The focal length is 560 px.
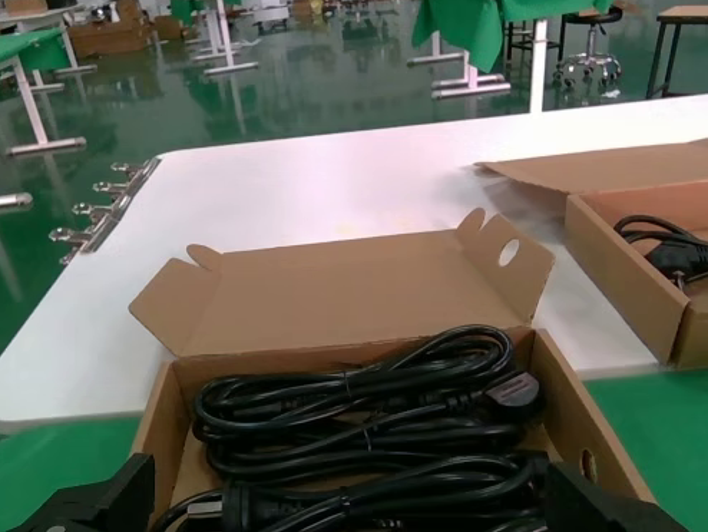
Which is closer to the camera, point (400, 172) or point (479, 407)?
point (479, 407)

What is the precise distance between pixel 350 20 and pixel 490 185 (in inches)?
271.35

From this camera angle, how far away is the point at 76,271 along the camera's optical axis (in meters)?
0.574

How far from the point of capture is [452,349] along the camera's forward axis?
1.188 feet

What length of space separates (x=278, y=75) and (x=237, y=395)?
497.5 cm

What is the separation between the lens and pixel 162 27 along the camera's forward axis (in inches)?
249.69

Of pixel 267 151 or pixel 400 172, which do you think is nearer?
pixel 400 172

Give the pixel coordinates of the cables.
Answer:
[354,413]

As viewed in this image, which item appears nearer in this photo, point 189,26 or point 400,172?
point 400,172

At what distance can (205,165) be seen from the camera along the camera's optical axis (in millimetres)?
830

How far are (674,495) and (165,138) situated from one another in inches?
146.91

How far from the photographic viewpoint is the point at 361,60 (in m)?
5.168

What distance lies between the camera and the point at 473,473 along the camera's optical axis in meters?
0.288

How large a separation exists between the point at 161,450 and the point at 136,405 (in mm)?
87

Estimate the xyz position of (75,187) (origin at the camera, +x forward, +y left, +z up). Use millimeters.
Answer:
(3009, 1543, 436)

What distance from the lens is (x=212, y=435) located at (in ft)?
1.069

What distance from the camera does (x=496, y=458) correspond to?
298 millimetres

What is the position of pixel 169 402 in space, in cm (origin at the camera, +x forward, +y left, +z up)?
(34.5, 11.5, -8.5)
